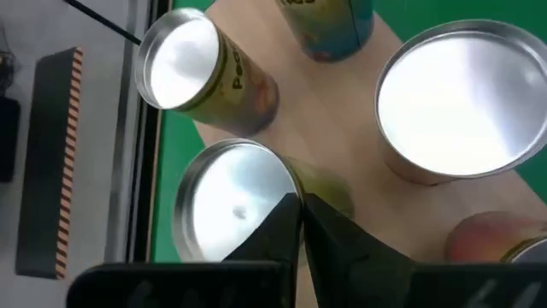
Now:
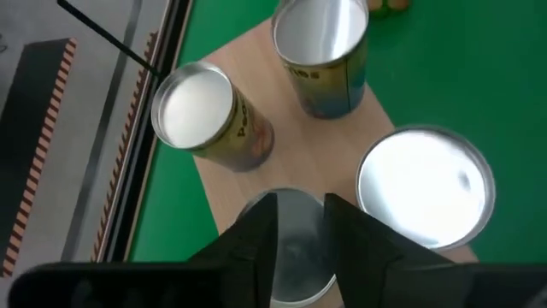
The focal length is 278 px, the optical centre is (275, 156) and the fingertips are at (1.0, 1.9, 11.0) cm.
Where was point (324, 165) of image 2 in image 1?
[339, 113]
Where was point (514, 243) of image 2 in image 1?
out of view
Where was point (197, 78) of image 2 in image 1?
[182, 29]
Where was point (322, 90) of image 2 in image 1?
[323, 20]
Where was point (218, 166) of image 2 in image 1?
[223, 132]
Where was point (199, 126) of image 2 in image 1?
[187, 82]
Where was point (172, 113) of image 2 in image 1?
[158, 72]
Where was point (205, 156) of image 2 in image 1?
[206, 121]
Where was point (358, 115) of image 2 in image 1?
[370, 50]
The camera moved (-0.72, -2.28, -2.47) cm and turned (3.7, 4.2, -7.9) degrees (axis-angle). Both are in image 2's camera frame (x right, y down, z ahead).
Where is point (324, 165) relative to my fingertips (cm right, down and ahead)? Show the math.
In image 1: (339, 113)
Lens distortion: small
Corrected for the turn = (339, 113) rotated by (-3.7, -4.2, 7.9) degrees = (321, 139)
Shift in y = 139 − 165 = -26 px
Pixels from centre = 139 − 156 = -17 px
Depth = (focal length × move down − pixels from centre × move ahead) ÷ shift = (278 × (-2.28) − (-17) × (-2.47)) ÷ (-26) = (-633.84 − 41.99) ÷ (-26) = -675.83 ÷ (-26) = 26.0 cm
Right of the camera = (x − centre x) × depth ÷ focal length = (324 − 275) × 26.0 ÷ 278 = 4.6 cm
Down from the camera = (y − centre y) × depth ÷ focal length = (165 − 156) × 26.0 ÷ 278 = 0.8 cm
From the fingertips = (right, down, depth) − fingertips = (4.6, 0.8, 26.0) − (1.0, 1.9, 11.0) = (3.6, -1.1, 15.0) cm
If I closed now, would that point be between the fingertips? no
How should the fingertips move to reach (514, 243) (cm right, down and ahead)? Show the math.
In image 1: out of view, so can't triangulate
Depth by eye ≈ 24.1 cm
Right of the camera ≈ 21.0 cm
Down from the camera ≈ 7.6 cm
From the fingertips = (right, down, depth) − fingertips = (21.0, 7.6, 24.1) − (1.0, 1.9, 11.0) = (20.0, 5.7, 13.1) cm
If I closed now, would that point be between the fingertips? no
